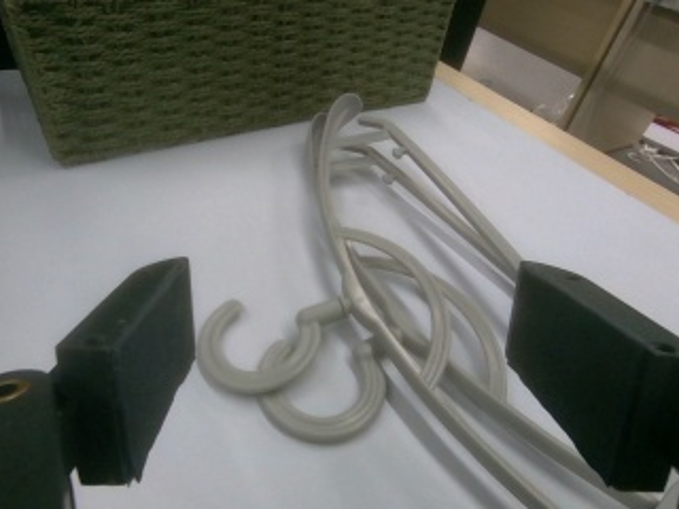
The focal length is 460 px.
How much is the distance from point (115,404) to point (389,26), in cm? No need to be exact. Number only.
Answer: 44
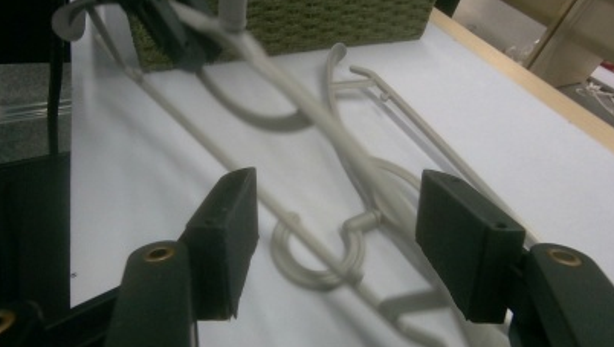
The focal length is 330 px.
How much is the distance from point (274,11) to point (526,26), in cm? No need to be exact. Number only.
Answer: 230
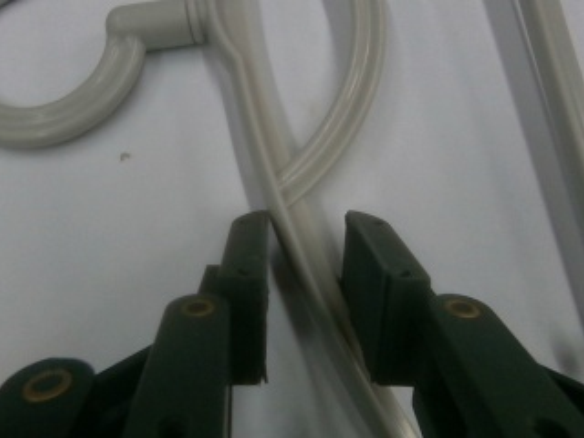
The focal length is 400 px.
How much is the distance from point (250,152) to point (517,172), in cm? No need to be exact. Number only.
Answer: 8
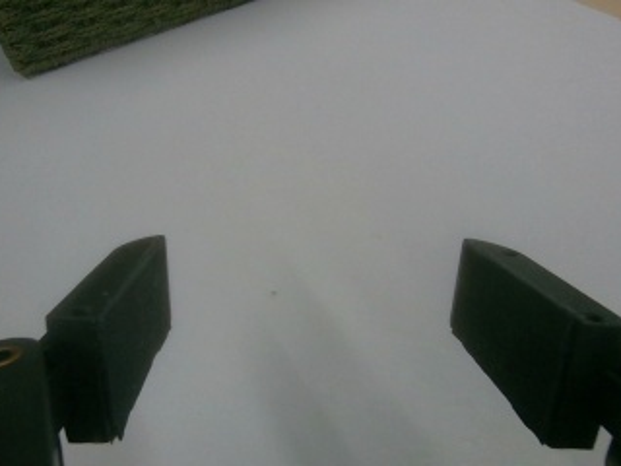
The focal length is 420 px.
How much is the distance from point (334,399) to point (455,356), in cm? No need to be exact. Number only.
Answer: 6
